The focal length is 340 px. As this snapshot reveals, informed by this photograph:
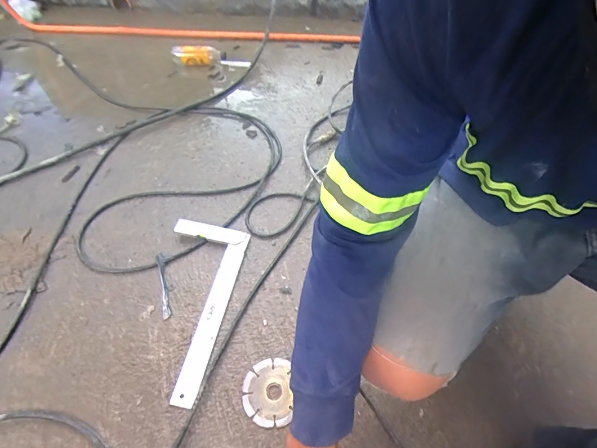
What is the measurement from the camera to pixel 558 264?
380 millimetres

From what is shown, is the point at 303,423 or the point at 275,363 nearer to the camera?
the point at 303,423

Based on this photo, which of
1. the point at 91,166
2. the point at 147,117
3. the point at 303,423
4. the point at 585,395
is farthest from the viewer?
the point at 147,117

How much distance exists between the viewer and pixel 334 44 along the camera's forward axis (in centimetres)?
129.2

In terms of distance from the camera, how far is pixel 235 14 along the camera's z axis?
4.945 ft

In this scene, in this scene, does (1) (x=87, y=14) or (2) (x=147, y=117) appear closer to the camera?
(2) (x=147, y=117)

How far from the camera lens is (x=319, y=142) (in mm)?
950

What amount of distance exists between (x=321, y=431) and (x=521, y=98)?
33.7 cm

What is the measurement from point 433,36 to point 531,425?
0.628 metres

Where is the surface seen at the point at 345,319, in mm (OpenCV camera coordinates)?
(49, 100, 349)

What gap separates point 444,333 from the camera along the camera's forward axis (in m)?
0.361

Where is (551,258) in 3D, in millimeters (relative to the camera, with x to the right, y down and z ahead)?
(288, 39, 382)

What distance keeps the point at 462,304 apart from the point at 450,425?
309 mm

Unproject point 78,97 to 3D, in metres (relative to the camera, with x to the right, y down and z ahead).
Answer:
(-0.695, -0.399, 1.059)

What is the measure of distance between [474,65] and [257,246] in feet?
1.970

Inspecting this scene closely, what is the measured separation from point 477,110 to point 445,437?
53.0 centimetres

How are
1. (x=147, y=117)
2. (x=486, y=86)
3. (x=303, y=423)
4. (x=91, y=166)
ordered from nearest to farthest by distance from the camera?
(x=486, y=86)
(x=303, y=423)
(x=91, y=166)
(x=147, y=117)

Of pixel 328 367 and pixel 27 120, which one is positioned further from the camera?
pixel 27 120

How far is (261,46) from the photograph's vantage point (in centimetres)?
122.5

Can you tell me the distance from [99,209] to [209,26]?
113.2 cm

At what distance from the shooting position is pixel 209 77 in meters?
1.202

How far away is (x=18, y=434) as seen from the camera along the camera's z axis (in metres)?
0.547

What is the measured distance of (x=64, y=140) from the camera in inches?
38.13
